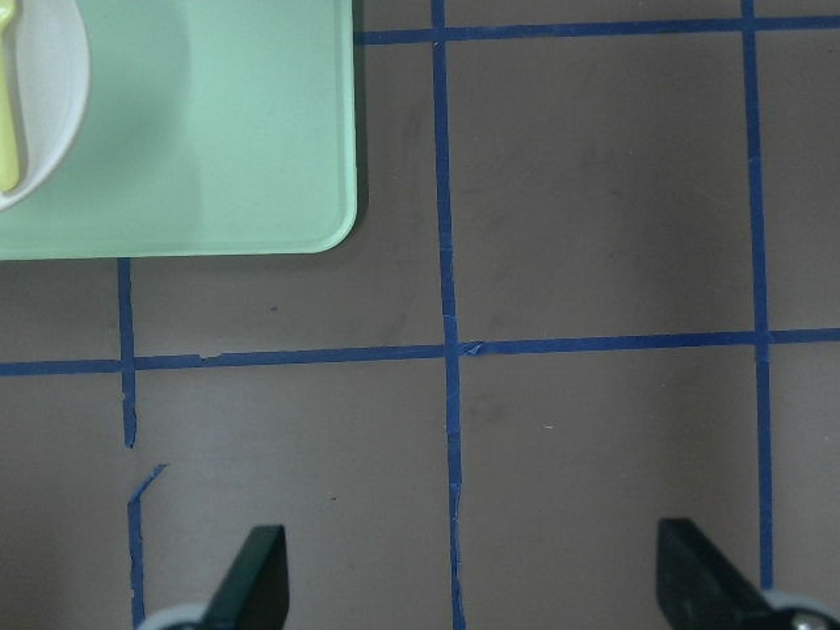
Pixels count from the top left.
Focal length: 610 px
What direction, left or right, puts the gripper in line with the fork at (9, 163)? Left
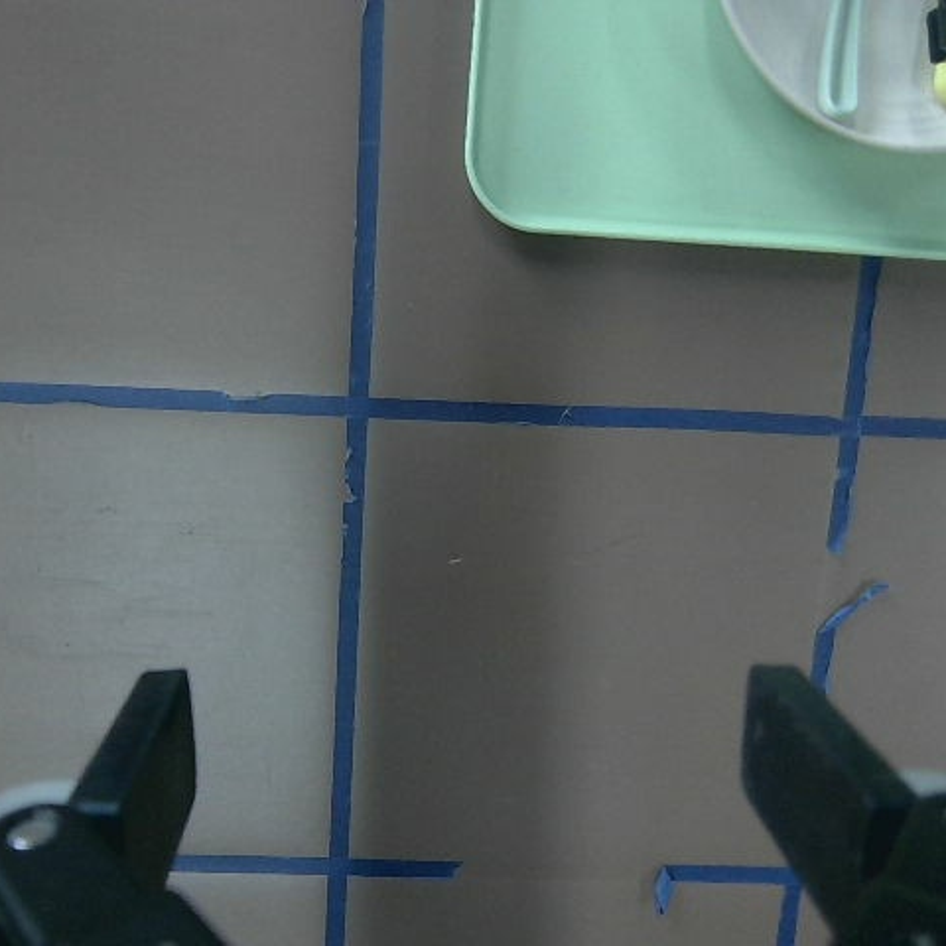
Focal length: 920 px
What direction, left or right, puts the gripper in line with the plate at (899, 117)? Right
